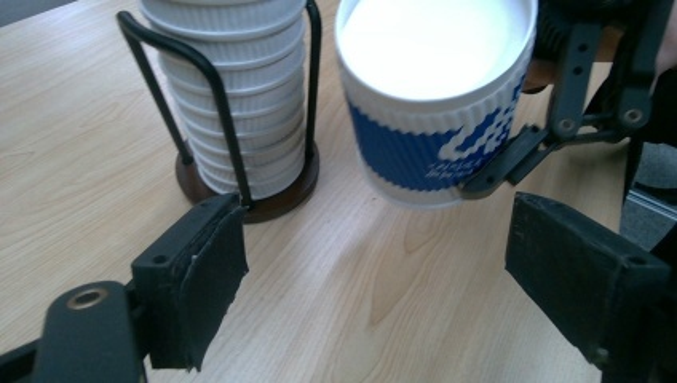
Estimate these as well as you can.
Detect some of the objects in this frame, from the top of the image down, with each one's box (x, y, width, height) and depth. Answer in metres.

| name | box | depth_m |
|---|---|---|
| black wire cup holder | [117, 0, 206, 223] | 0.251 |
| white plastic lid | [338, 0, 192, 101] | 0.109 |

